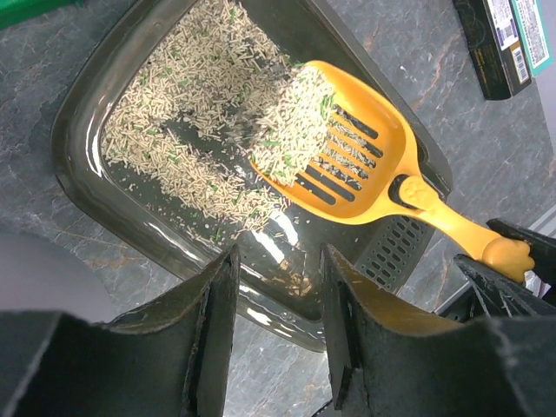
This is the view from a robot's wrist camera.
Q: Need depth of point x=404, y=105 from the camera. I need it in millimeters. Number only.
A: 325
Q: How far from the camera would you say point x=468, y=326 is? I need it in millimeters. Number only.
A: 38
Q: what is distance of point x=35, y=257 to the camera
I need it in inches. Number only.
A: 11.7
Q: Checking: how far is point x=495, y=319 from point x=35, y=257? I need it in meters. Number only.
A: 0.357
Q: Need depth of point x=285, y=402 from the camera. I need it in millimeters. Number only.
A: 412
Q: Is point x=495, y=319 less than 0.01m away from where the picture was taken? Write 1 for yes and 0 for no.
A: 0
